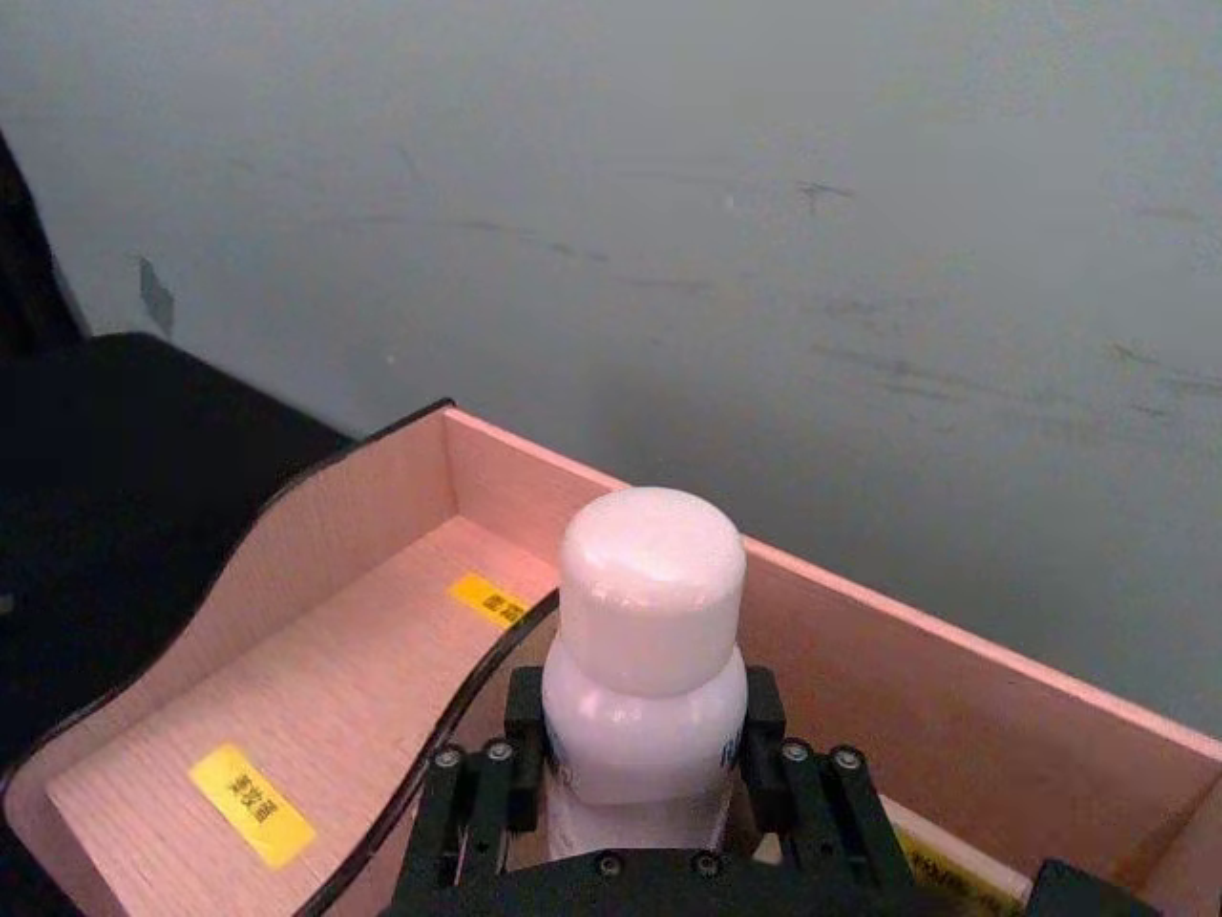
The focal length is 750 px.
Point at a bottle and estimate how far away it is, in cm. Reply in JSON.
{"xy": [642, 669], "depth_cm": 13.0}
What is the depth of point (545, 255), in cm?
36.2
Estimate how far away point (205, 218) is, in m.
0.557
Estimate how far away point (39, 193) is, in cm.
74.3
